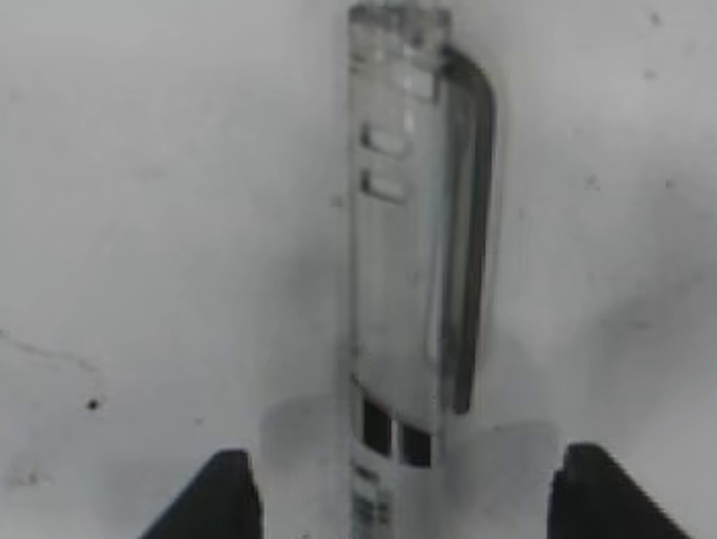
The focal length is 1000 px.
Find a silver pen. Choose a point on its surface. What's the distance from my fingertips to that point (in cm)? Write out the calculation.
Where the fingertips would meet: pixel (398, 476), depth ≈ 12.1 cm
Silver pen: pixel (418, 99), depth ≈ 10.3 cm
Forward = object depth - fingertip depth = 10.3 - 12.1 = -1.8 cm
Right of the fingertips ≈ 0.2 cm
Down from the fingertips ≈ -4.2 cm
Straight-line distance = √(forward² + right² + down²) = √((-1.8)² + 0.2² + (-4.2)²) = 4.6 cm
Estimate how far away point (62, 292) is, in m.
0.120
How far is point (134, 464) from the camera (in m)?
0.129
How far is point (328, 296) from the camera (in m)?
0.120
